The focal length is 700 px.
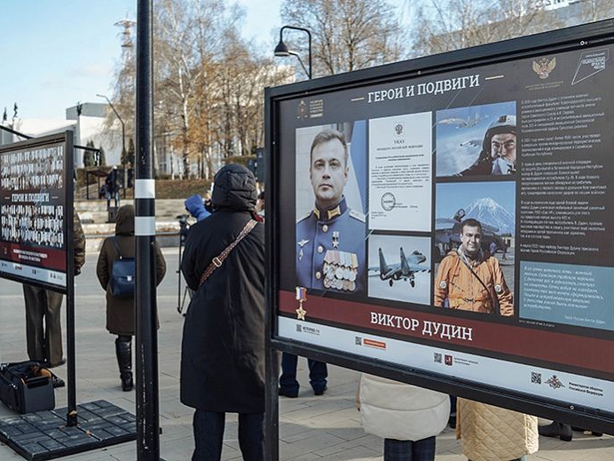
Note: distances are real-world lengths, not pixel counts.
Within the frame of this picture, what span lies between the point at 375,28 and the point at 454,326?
1470 inches

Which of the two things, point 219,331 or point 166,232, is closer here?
point 219,331

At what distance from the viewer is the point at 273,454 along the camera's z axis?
3390mm

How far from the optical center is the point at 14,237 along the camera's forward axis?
6.44 m

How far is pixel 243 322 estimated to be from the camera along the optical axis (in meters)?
3.97

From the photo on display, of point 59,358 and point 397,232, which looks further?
point 59,358

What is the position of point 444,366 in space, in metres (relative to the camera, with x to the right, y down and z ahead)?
(0.52, 0.51, 2.65)

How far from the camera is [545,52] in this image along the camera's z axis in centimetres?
228

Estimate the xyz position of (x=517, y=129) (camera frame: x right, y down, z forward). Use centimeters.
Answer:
(70, -34, 235)

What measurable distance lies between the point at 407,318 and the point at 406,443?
2.79 feet

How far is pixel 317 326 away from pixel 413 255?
68cm

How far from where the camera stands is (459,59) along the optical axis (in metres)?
2.51

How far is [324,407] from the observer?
6086 mm

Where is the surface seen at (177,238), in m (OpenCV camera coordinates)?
(-5.08, 0.31, 27.43)

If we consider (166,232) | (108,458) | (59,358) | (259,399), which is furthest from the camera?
(166,232)

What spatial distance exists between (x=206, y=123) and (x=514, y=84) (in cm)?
4954

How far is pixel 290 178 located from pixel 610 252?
1576mm

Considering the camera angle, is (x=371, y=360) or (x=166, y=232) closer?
(x=371, y=360)

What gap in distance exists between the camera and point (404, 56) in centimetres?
3782

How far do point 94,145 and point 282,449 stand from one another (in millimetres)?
78380

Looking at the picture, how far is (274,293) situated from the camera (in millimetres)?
3398

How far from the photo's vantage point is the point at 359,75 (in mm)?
2905

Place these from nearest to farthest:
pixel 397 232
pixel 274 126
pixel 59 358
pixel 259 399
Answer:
pixel 397 232
pixel 274 126
pixel 259 399
pixel 59 358
